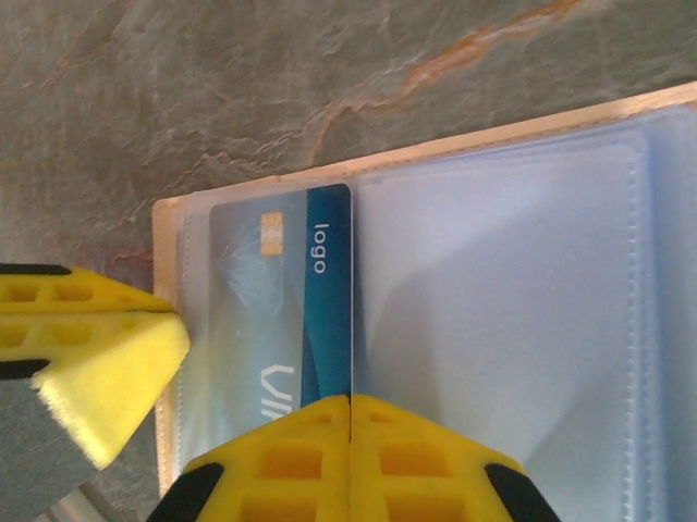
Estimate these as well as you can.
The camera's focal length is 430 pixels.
Query: Given 6 cm, is the blue card near (278,315) nearer the camera than that? Yes or no?
Result: no
Query: does the spot at pixel (194,201) sit further than 20 cm away from the lens
Yes or no?
Result: no
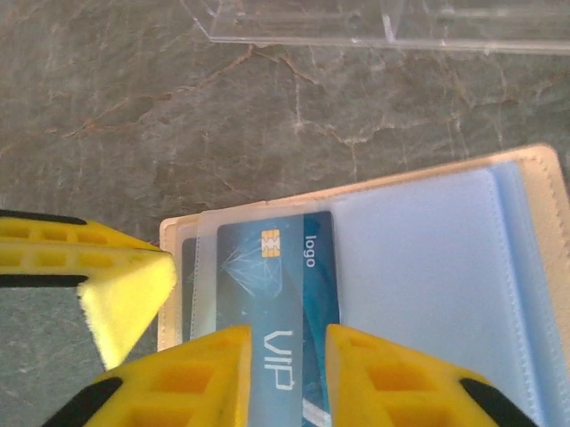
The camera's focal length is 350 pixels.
Query: Given 7 cm, is the blue credit card near (276,294) nearer the camera than that? Yes or no?
Result: no
Query: does the spot at pixel (351,289) sit further than 5 cm away from the lens
Yes or no?
Result: yes
